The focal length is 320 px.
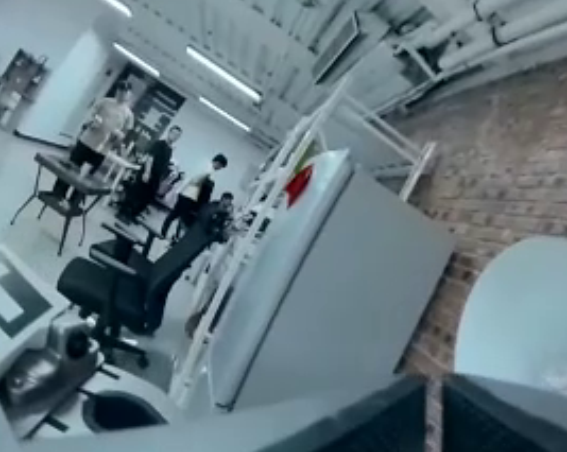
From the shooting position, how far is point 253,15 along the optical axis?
3.209 meters

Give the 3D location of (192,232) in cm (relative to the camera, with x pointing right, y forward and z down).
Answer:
(-53.1, 200.4, 3.8)

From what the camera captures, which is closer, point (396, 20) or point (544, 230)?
point (544, 230)

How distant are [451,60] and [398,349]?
157.8cm

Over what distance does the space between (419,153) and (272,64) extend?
315.4 cm

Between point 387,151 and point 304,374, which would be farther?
point 387,151

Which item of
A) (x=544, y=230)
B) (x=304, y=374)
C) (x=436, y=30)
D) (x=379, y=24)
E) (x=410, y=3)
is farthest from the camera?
(x=379, y=24)

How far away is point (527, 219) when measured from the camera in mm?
854

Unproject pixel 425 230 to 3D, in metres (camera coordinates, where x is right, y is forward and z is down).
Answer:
(0.474, 1.023, 0.019)

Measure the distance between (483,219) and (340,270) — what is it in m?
0.608

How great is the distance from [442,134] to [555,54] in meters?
0.805

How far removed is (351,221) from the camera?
973mm

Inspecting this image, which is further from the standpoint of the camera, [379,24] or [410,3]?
[379,24]

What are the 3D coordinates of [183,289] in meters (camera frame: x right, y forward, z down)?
(-1.141, 3.878, 0.705)

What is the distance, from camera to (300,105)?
4.795 metres

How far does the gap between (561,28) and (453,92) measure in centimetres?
104.4

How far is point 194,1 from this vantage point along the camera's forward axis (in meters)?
3.756

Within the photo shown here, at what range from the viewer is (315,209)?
96.0 centimetres

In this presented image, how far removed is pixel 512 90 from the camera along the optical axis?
4.121 ft

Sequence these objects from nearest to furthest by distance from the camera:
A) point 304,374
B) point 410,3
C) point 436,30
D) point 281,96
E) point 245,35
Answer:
point 304,374 → point 436,30 → point 410,3 → point 245,35 → point 281,96

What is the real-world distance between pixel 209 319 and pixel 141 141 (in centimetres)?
605.9

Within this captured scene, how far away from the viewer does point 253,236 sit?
4.863 ft

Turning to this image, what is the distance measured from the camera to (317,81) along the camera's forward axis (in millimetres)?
3068
